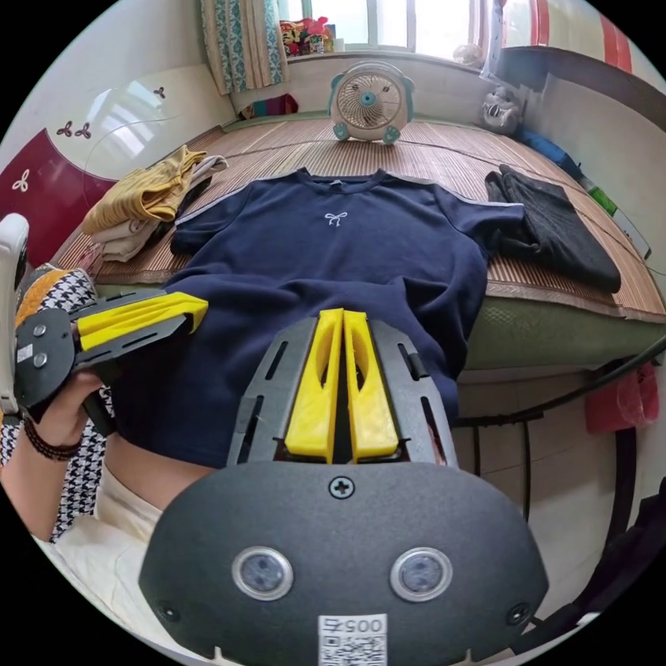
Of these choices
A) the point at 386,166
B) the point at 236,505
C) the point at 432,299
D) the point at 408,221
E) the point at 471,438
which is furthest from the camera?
the point at 471,438

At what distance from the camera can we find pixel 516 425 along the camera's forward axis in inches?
25.38

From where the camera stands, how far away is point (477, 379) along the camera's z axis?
736 mm

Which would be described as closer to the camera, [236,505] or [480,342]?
[236,505]

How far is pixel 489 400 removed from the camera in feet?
2.34

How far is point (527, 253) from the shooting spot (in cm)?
28.9

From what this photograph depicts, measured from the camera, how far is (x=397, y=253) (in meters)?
0.35

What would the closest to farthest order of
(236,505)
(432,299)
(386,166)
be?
(236,505)
(432,299)
(386,166)

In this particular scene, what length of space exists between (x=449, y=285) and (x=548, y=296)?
219 mm

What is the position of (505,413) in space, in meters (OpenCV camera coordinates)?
(0.676, 0.333, 0.675)

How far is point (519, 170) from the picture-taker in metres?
0.54

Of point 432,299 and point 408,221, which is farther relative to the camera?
point 408,221

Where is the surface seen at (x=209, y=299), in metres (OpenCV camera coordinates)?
(-0.154, -0.040, 0.250)

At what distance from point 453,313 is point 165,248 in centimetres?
65.5

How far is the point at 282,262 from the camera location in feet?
1.23

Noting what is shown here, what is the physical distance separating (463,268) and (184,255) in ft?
1.85

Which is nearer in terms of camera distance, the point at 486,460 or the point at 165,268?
the point at 165,268

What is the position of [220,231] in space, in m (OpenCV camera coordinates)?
(-0.255, -0.221, 0.426)

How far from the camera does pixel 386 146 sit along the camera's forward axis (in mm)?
643

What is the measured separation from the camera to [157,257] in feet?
1.46

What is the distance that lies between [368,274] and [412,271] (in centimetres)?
7.1

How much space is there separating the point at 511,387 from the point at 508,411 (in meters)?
0.10

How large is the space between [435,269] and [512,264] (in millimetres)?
176
